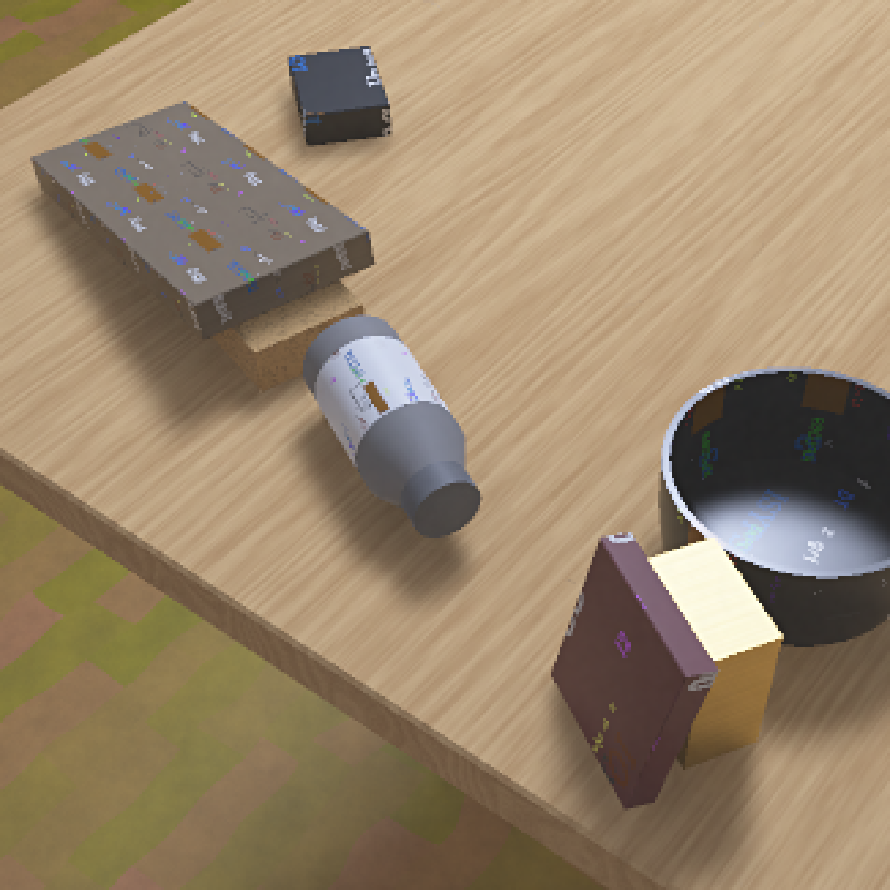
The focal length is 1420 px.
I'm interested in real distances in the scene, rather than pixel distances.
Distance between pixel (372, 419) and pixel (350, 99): 27.1 cm
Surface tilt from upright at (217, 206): 81 deg
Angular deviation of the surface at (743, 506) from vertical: 90 deg
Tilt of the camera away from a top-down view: 45 deg
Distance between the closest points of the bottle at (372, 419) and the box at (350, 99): 19.3 cm
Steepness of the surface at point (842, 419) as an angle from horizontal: 86 deg
